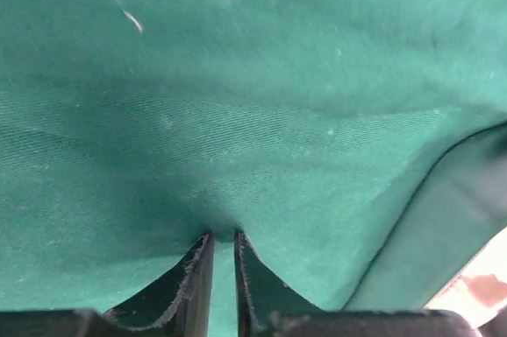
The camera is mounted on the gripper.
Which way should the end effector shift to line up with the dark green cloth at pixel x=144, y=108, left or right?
left
